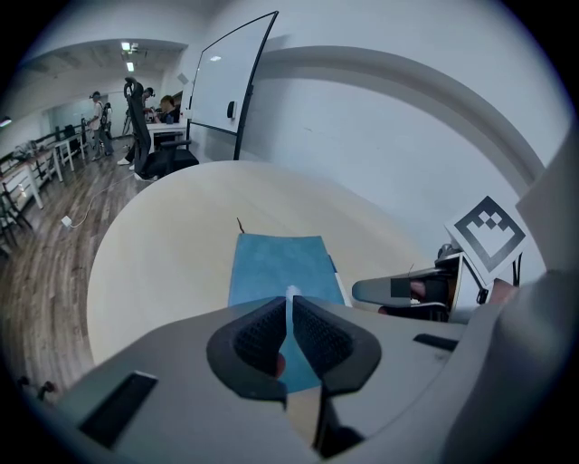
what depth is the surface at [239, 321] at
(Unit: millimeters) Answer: I'd estimate 65 mm.
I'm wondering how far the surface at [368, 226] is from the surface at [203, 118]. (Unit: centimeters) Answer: Somewhere around 164 cm.
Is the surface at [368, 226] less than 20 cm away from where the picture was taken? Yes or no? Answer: No
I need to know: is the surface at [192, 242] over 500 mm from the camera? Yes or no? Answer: No
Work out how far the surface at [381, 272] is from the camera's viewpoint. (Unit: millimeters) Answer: About 268 mm.
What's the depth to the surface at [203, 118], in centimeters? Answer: Around 98 cm.
